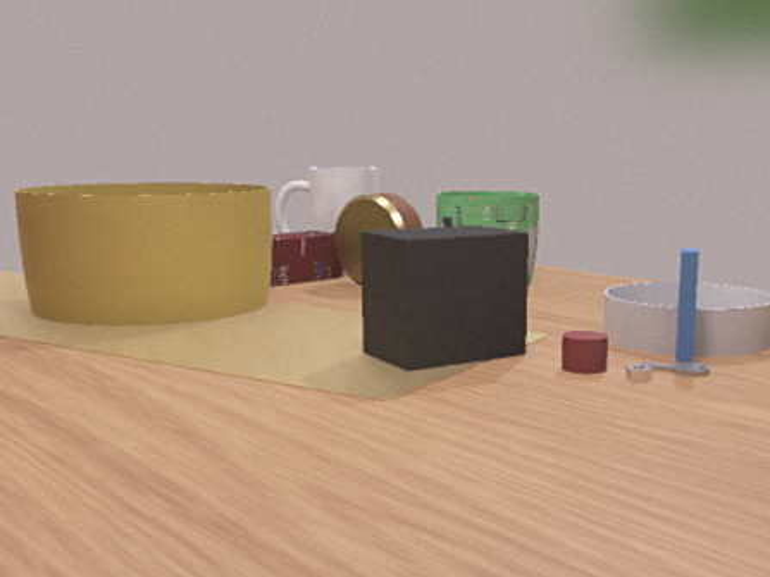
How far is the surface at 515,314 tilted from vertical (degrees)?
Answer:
0°
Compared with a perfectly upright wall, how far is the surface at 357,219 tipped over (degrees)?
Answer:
0°
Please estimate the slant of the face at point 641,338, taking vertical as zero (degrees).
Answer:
0°
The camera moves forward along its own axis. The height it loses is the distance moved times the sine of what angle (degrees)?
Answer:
9°
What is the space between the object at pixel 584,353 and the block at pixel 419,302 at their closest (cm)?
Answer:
3 centimeters
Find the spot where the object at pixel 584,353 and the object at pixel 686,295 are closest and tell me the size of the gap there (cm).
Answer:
5 centimeters
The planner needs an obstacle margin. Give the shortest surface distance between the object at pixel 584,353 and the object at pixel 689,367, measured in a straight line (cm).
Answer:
2 centimeters
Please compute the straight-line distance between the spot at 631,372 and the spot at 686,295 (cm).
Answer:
7 centimeters
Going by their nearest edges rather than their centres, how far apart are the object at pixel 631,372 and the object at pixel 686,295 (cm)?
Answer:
4 centimeters
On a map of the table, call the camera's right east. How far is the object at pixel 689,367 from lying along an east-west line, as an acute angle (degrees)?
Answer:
7°
